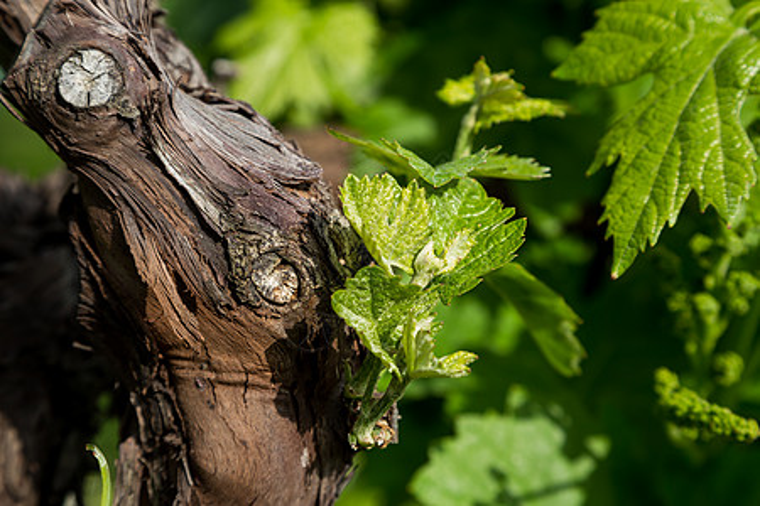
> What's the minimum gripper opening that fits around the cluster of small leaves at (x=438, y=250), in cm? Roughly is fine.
It measures about 6 cm.
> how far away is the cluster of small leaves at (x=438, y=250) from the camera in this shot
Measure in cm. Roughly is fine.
26 cm.
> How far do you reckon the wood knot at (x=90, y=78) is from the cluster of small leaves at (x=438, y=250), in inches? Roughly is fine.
Straight line: 4 in.
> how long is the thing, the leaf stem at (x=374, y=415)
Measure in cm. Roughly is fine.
Best guess, 2 cm.
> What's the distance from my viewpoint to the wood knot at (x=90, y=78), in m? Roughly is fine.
Maybe 0.26 m.
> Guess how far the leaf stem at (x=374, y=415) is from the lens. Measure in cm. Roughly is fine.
It's roughly 27 cm from the lens.
